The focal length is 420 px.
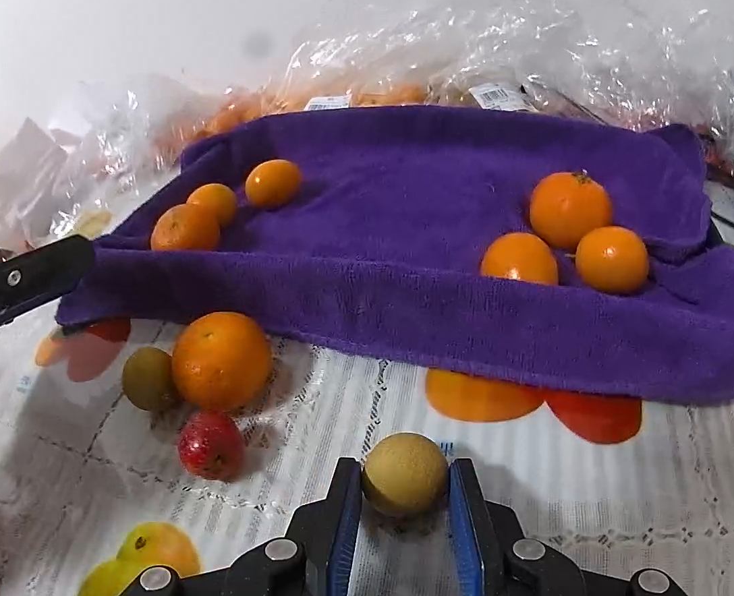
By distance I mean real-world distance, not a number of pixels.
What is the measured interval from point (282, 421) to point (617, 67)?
37.0 cm

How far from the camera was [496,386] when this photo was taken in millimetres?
143

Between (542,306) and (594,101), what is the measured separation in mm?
269

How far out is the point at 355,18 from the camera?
14.36 inches

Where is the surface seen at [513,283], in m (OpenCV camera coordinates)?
(0.047, -0.006, 0.128)

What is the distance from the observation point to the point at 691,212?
0.550ft

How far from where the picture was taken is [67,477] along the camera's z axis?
0.452 feet

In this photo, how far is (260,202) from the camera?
0.256 meters

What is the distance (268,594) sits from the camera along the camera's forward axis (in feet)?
0.191

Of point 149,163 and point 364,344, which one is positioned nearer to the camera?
point 364,344

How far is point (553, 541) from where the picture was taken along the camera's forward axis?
3.81 inches

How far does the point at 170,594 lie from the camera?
0.185ft

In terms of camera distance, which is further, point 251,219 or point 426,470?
point 251,219

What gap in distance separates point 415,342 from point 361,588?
8.7 centimetres

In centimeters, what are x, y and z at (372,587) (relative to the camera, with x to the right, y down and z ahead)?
(0.0, 8.1, 9.7)

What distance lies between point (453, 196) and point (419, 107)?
0.103 metres

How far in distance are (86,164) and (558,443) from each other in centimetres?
45.5

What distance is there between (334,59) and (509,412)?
1.283 ft

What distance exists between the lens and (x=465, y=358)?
0.474 feet

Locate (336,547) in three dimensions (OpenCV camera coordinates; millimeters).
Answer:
(-7, 51, 75)

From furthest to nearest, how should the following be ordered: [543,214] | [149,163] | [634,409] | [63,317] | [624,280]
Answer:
[149,163] > [63,317] > [543,214] > [624,280] > [634,409]

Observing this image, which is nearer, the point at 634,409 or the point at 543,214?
the point at 634,409

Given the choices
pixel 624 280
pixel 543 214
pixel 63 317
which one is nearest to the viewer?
pixel 624 280
